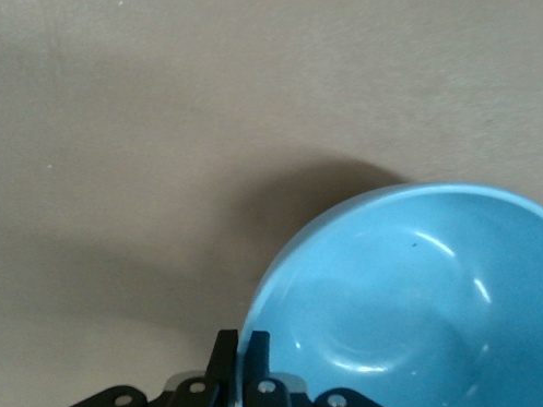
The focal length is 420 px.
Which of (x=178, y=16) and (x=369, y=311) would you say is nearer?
(x=178, y=16)

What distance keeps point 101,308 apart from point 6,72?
0.100m

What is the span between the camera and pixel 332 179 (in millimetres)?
175

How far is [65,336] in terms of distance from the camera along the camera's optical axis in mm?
182

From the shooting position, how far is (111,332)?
18.3cm

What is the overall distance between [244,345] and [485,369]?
0.107m

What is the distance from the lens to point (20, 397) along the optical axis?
187 mm

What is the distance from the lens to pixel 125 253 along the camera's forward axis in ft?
0.575

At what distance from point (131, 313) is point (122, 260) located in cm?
2.5

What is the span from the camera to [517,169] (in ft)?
0.596

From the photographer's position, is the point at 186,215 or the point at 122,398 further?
the point at 186,215

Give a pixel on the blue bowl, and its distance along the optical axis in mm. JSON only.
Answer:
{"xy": [440, 307], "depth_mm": 183}

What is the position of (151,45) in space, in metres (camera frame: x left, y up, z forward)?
(0.044, 0.058, 0.156)

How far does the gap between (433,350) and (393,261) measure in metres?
0.045

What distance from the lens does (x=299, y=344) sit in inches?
7.05

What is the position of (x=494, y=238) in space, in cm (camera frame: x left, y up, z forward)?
(-8.7, -1.4, 16.5)

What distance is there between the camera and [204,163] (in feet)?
0.554

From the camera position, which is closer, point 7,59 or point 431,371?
point 7,59
